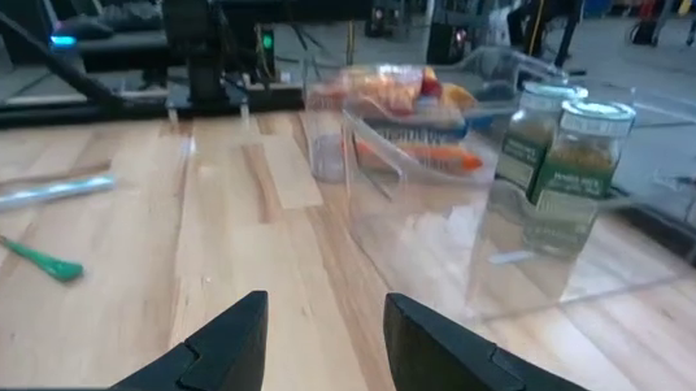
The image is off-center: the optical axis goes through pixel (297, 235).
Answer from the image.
**What would the camera-frame (x right, y up, z backward) coordinates of the lid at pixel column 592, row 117 be, in cm, if you shifted the origin to the gripper's fingertips?**
(17.9, 9.2, -15.5)

**Locate the spice jar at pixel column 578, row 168 relative to the gripper fingertips. Express the answer as x, y, z in cm on the camera axes x right, y up, z backward.**
(17.9, 6.2, -16.8)

